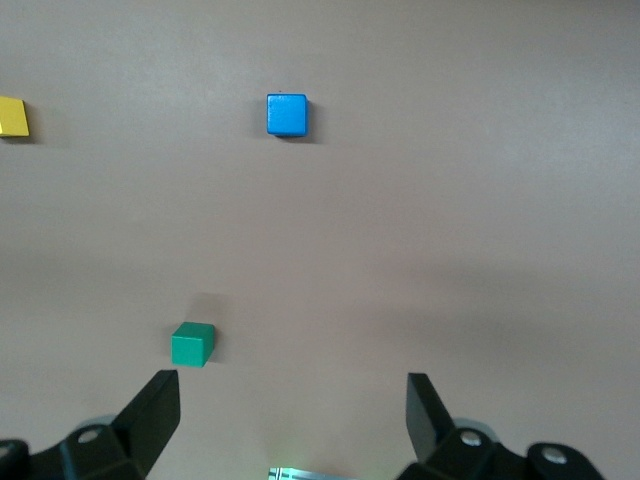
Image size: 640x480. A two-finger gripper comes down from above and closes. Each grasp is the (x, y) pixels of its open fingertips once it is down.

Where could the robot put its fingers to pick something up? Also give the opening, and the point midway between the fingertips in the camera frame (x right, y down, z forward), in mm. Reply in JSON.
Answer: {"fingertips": [[198, 315], [211, 367]], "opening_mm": 90, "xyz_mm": [-185, 158, 606]}

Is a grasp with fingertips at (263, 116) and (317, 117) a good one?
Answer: Yes

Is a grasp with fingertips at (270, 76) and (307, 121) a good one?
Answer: No

